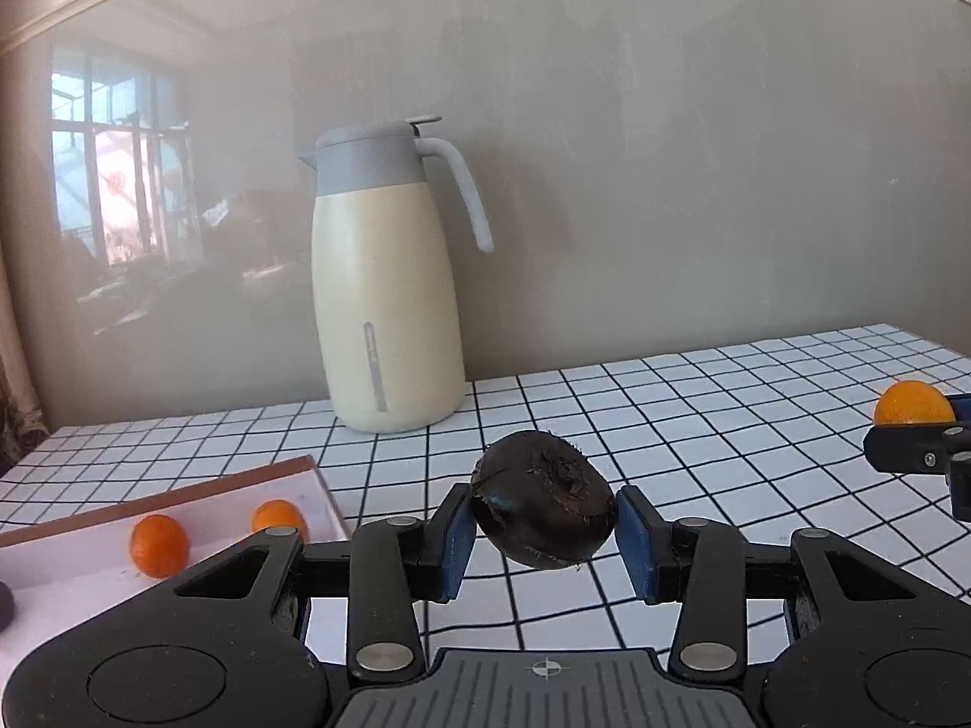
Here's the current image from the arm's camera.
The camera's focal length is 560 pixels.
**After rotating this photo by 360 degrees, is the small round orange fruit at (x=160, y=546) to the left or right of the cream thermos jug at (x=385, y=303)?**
left

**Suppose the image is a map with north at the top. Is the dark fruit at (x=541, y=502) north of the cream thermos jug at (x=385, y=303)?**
no

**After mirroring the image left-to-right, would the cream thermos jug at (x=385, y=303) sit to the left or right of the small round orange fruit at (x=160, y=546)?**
left

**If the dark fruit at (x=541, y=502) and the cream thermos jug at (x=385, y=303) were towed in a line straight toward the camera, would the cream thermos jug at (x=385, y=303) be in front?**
no

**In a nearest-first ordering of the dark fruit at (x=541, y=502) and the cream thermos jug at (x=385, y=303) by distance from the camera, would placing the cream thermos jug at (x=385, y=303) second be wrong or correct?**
correct

